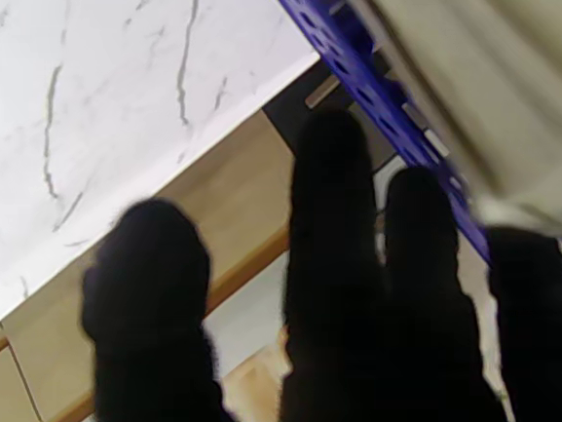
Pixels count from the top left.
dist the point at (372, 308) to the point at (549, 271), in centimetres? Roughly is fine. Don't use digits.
Four centimetres.
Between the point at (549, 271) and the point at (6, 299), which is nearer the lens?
The point at (549, 271).
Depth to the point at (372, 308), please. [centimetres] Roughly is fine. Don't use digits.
Ten centimetres.
